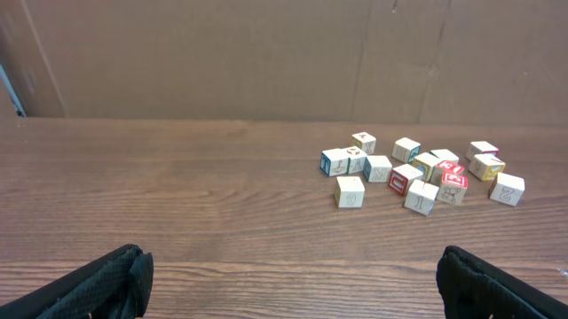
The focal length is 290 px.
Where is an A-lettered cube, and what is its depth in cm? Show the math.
Pixel: (508, 186)
Edge pixels: (502, 202), (511, 176)
Size in pixels = sqrt((511 - 502)^2 + (202 - 176)^2) = 28 px
True size: about 3.7 cm
Distance = focal length * true size / size in pixels = 290 * 3.7 / 28 = 38.3 cm
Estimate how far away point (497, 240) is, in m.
0.33
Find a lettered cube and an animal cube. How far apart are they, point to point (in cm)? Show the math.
Lettered cube: at (422, 190), depth: about 35.9 cm
Animal cube: at (350, 189), depth: about 36.0 cm
Gap in the image plane: about 9.1 cm
Depth gap = 36.0 - 35.9 = 0.1 cm
Total distance = sqrt(gap in the image plane^2 + depth gap^2) = sqrt(9.1^2 + 0.1^2) = 9.1 cm
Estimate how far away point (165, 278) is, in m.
0.28
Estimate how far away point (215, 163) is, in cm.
46.2
